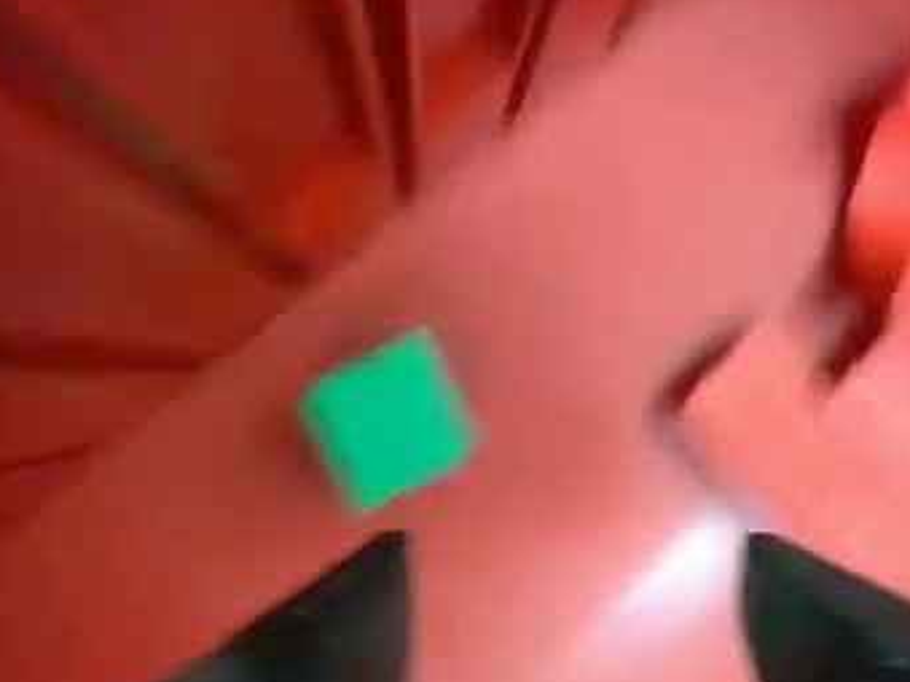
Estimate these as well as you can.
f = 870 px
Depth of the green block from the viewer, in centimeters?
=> 19.2cm.
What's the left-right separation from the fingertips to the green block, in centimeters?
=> Left 3.5cm.
